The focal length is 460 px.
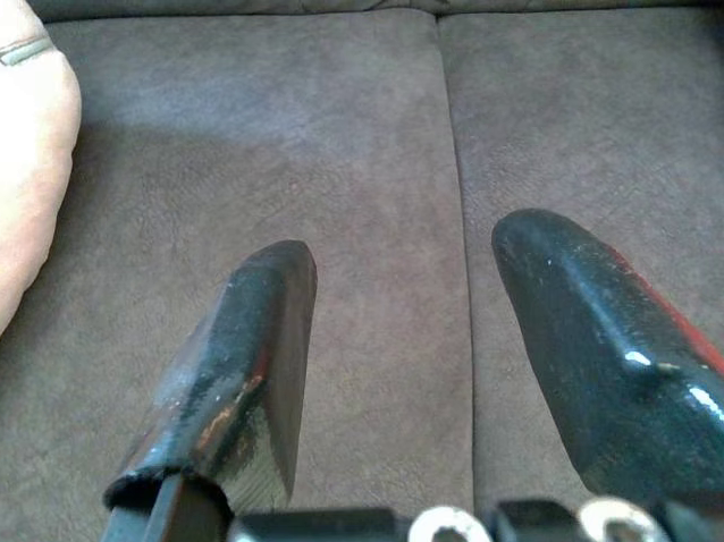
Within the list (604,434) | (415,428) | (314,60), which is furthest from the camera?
(314,60)

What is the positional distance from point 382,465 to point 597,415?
234 millimetres

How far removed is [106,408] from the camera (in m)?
0.267

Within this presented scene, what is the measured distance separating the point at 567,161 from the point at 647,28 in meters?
0.184

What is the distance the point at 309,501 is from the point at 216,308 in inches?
9.40

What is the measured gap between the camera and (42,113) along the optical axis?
0.929 feet

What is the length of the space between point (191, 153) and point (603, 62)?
0.355m

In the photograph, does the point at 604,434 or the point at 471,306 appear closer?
the point at 604,434

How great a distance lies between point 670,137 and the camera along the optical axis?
0.346m

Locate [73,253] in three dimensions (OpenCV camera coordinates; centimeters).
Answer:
(-19.2, -1.2, 30.0)

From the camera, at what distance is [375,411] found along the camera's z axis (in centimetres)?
28.0

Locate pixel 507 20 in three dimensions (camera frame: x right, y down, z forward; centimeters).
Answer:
(14.2, -24.4, 43.6)

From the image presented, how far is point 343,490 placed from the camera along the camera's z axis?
0.271 meters

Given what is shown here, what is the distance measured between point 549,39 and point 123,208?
395 mm

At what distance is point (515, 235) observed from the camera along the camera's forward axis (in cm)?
9.0

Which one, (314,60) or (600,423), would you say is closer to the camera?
(600,423)

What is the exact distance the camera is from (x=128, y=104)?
0.358 m

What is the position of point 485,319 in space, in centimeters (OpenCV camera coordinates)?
(8.2, 3.2, 30.6)

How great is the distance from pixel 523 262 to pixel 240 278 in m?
0.051

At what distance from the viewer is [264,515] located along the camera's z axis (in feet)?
0.185

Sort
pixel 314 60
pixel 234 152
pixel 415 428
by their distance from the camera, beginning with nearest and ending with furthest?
pixel 415 428 < pixel 234 152 < pixel 314 60

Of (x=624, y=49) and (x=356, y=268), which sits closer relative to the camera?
(x=356, y=268)

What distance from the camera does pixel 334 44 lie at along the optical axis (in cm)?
40.6
